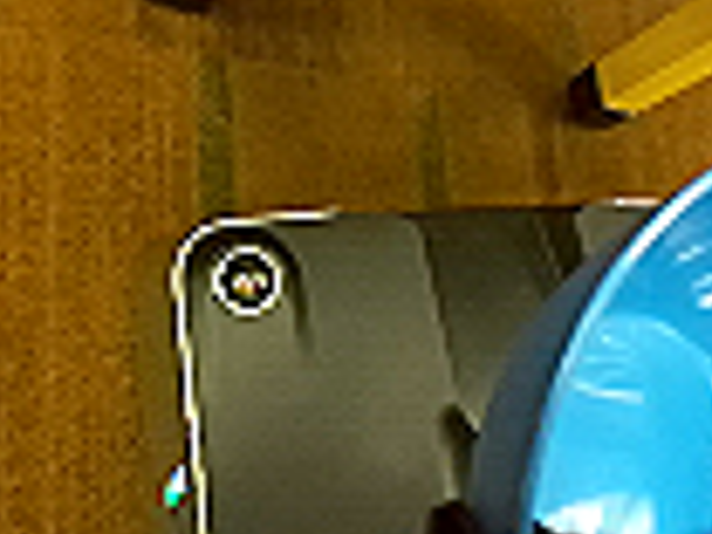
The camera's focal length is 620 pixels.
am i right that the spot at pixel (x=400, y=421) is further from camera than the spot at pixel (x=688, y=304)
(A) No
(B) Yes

(B) Yes

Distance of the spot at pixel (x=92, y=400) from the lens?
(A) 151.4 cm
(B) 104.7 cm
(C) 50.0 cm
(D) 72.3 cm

(D) 72.3 cm

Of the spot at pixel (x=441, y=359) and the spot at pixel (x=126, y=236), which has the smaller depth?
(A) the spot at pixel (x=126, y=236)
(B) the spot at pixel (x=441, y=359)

(B) the spot at pixel (x=441, y=359)

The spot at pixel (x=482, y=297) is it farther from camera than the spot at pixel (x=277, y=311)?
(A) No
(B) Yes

(B) Yes

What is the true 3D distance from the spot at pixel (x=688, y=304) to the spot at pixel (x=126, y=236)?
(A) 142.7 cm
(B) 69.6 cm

(B) 69.6 cm

